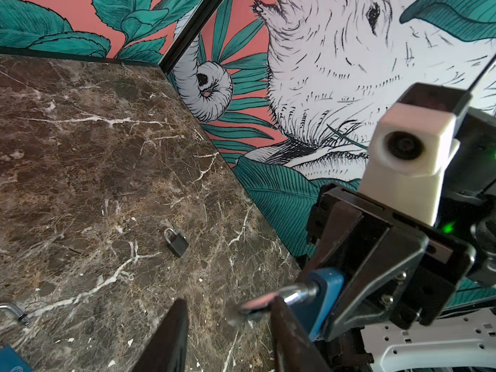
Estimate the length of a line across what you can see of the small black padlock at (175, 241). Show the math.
True span ≈ 5.0 cm
Opposite edges: (165, 230), (185, 251)
Span in pixels = √((185 - 165)² + (251 - 230)²) = 29 px
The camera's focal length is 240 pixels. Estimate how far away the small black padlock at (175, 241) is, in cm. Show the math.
Distance from the camera = focal length · true span / span in pixels = 240 · 5.0 / 29 = 41.4 cm
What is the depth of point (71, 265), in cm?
30.5
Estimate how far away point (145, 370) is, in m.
0.061
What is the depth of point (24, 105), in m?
0.366
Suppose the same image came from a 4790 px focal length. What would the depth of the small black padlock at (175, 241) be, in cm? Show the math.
Distance from the camera = focal length · true span / span in pixels = 4790 · 5.0 / 29 = 825.9 cm
